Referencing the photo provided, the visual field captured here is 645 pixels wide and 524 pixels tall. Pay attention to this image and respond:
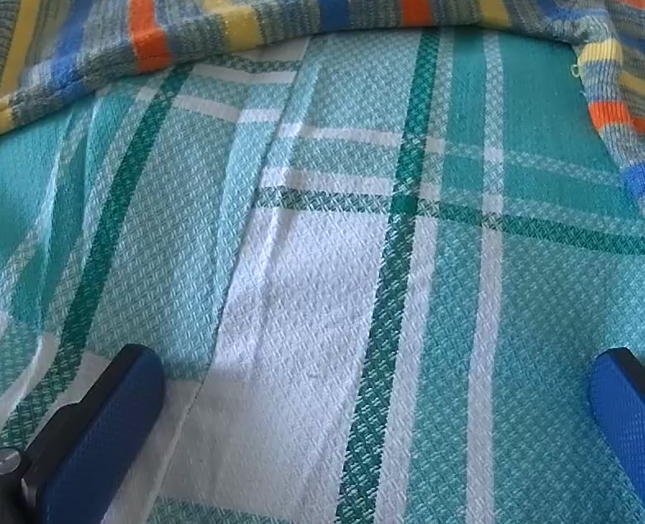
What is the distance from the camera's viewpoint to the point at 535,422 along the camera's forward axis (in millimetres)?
82

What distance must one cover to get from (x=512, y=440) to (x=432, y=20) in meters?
0.133

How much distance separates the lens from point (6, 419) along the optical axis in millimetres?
83

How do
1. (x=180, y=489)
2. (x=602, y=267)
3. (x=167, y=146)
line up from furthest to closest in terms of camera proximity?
(x=167, y=146) > (x=602, y=267) > (x=180, y=489)

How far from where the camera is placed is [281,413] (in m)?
0.087

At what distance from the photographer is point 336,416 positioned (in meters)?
0.086

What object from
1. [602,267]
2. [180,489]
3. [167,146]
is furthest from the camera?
[167,146]

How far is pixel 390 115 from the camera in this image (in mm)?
130

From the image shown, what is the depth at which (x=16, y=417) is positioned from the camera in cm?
8.4

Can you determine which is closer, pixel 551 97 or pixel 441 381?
pixel 441 381

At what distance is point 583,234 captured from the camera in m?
0.105

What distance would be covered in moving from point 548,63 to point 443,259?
9.1 centimetres

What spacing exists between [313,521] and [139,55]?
133 millimetres

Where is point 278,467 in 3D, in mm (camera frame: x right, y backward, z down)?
(-8, -81, 35)

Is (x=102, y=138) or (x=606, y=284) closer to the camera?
(x=606, y=284)

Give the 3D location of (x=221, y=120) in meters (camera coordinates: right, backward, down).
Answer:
(-0.027, -0.130, -0.037)

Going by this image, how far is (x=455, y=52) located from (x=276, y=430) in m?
0.123

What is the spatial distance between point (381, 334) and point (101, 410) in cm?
5.2

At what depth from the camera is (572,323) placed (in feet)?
0.305

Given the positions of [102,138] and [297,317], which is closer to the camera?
[297,317]

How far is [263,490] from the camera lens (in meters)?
0.078

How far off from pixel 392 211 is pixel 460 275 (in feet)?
0.070

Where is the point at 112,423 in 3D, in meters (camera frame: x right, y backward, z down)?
(-0.036, -0.078, 0.028)
